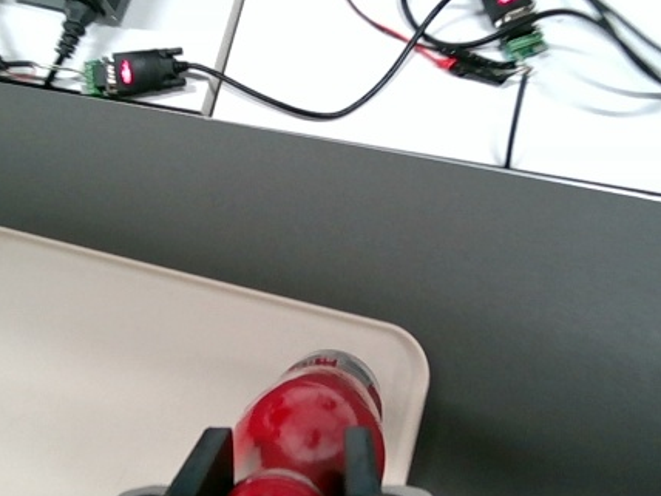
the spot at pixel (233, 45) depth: 494 mm
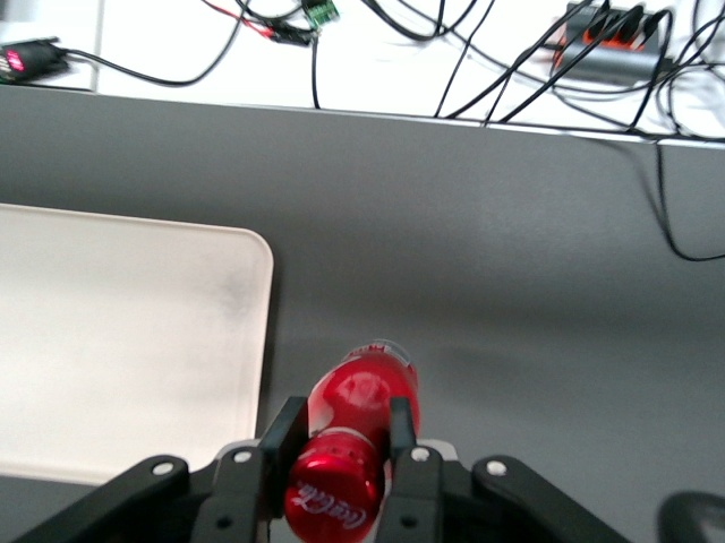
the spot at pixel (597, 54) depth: 432 mm
